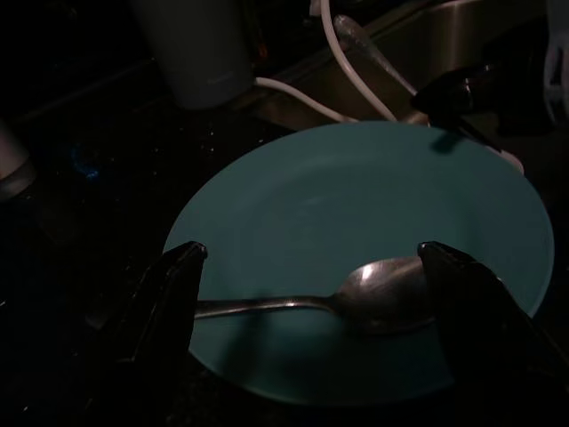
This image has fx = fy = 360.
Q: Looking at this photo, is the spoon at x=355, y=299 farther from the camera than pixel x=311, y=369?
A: Yes
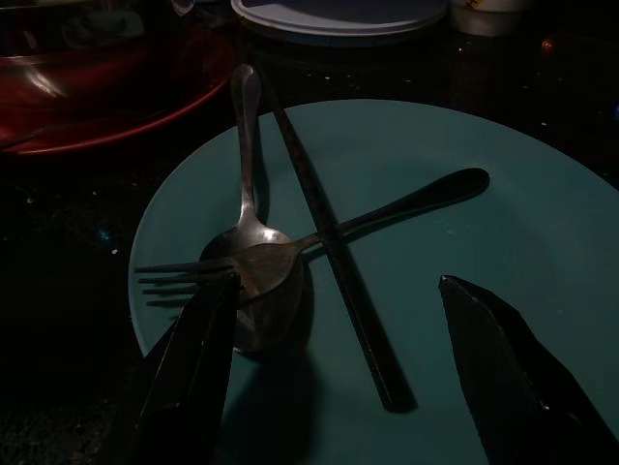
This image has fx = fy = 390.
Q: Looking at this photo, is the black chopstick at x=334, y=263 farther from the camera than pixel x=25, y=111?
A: No
